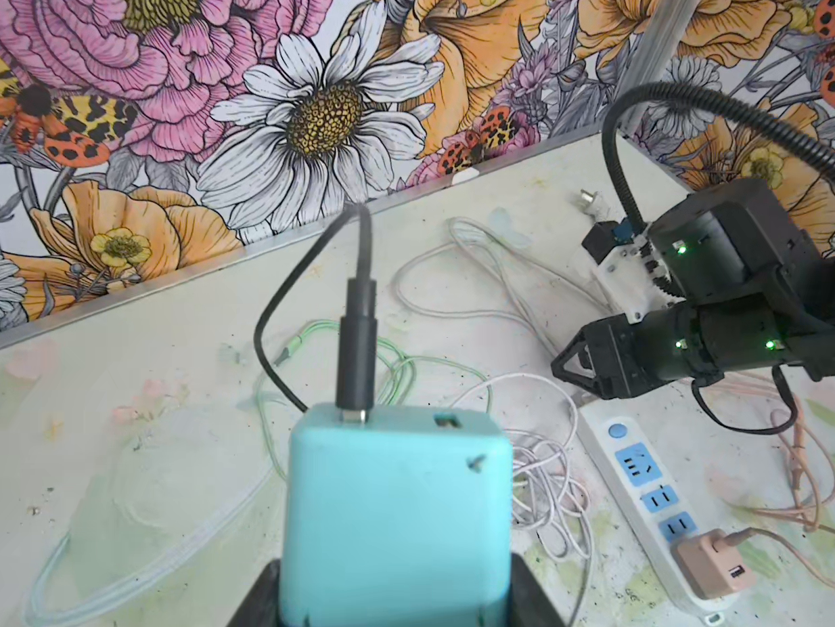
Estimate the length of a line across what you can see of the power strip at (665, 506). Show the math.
Physical size ≈ 6.1 cm
Edges: (631, 526), (687, 494)
Size in the image = √((687 − 631)² + (526 − 494)²) = 64 px
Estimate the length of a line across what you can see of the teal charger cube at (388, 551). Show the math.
Physical size ≈ 4.0 cm
Edges: (283, 547), (509, 557)
Size in the image = √((509 − 283)² + (557 − 547)²) = 226 px
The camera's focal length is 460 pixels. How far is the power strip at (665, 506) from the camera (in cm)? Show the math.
Distance from the camera = focal length × physical size / size in the image = 460 × 6.1 / 64 = 43.8 cm
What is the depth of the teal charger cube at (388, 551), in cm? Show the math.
Distance from the camera = focal length × physical size / size in the image = 460 × 4.0 / 226 = 8.1 cm
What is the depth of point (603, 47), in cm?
71.1
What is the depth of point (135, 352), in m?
0.528
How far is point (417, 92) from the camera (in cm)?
60.3
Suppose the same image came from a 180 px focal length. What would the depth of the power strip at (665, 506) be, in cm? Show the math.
Distance from the camera = focal length × physical size / size in the image = 180 × 6.1 / 64 = 17.2 cm
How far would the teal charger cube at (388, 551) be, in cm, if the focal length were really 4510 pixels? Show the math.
Distance from the camera = focal length × physical size / size in the image = 4510 × 4.0 / 226 = 79.8 cm
